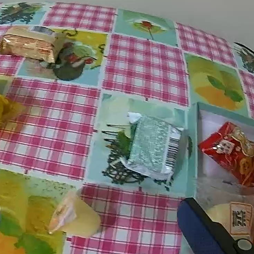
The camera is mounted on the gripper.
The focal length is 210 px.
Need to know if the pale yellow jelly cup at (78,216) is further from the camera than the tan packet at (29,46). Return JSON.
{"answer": false}
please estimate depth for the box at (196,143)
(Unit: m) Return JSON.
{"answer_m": 0.227}
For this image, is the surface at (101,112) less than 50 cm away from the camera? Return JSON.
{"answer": true}
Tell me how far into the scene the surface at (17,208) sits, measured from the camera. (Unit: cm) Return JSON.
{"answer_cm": 18.2}
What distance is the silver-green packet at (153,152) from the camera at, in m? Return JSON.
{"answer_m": 0.218}
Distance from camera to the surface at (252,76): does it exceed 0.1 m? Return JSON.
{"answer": true}
